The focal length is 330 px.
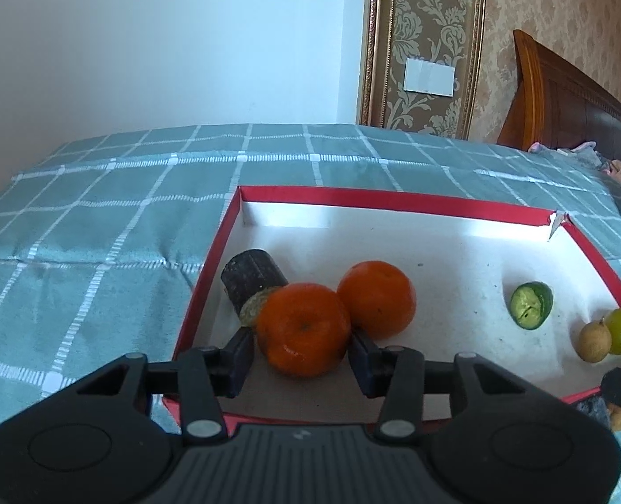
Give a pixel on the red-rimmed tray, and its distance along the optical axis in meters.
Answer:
[390, 200], 0.260 meters

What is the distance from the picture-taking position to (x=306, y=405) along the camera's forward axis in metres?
0.14

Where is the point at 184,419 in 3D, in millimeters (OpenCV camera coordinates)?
(-28, 37, 63)

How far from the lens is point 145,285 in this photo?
0.656 feet

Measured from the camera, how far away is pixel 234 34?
2.001ft

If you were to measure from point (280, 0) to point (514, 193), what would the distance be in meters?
0.64

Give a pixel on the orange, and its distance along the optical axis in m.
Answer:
(304, 328), 0.136 m

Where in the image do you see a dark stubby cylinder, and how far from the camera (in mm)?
[255,275], 169 mm

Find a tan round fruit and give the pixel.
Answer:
(594, 340)

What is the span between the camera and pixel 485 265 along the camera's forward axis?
240 millimetres

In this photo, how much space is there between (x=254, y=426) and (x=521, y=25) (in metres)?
1.33

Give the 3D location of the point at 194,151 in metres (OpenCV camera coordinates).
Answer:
(-0.154, -0.135, 0.407)

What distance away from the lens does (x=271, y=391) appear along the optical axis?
147mm

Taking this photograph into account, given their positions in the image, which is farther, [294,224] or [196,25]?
[196,25]

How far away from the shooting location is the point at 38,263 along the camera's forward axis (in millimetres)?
204

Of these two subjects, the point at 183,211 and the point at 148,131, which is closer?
the point at 183,211

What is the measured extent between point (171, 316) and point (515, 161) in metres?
0.60

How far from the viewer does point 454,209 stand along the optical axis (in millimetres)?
263

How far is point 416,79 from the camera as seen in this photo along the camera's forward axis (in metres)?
0.73

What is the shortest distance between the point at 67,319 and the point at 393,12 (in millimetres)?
824

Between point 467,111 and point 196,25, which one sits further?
point 467,111
